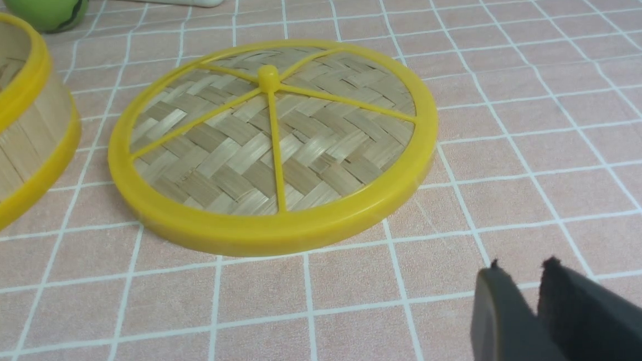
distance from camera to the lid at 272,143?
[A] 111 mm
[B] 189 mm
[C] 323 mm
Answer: C
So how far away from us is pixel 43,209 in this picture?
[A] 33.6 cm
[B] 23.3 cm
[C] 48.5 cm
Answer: A
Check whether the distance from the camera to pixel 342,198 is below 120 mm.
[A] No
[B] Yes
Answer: A
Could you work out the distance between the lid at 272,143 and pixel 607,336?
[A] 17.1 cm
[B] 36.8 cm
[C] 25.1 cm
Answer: C
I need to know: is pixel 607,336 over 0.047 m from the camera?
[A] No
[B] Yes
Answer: B
